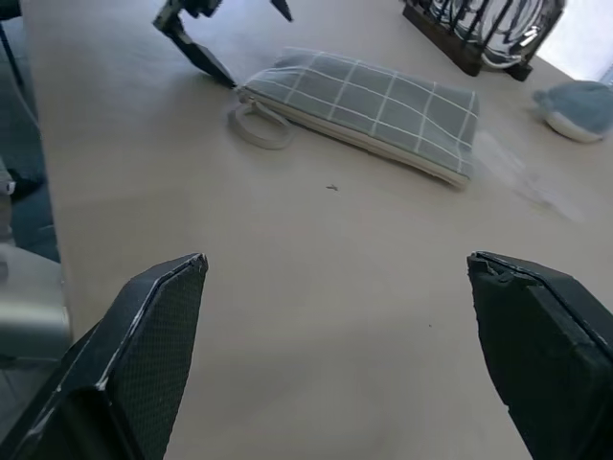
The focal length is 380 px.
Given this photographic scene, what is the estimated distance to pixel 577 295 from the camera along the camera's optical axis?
6.9cm

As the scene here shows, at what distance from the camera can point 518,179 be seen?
36.7 centimetres

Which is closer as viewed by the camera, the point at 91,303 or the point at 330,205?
the point at 91,303

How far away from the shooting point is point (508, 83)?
1.854ft

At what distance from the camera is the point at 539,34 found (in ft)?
1.748

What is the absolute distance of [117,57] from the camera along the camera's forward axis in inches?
13.39

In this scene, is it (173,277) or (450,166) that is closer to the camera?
(173,277)

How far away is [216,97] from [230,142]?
6.6 cm

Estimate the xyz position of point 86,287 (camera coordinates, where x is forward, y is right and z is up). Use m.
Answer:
(0.190, -0.110, -0.029)

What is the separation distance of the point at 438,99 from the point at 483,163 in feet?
0.257

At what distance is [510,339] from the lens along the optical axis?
0.077 metres

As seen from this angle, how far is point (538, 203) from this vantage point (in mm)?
346

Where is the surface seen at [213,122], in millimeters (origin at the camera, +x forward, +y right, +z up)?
(307, -72, 89)

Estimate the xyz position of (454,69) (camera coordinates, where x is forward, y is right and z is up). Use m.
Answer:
(0.545, 0.227, 0.238)

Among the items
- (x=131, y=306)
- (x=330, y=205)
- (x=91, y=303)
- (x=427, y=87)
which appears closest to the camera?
(x=131, y=306)

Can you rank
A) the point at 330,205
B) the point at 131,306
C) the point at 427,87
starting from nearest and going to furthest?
the point at 131,306, the point at 330,205, the point at 427,87

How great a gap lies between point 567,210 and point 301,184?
0.264 m

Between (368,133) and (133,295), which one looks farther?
(368,133)

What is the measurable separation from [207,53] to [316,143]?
13.0 cm

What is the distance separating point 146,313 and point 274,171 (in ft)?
0.742

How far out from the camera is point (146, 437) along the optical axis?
64mm

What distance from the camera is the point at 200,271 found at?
0.098m

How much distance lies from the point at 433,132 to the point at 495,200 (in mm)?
83
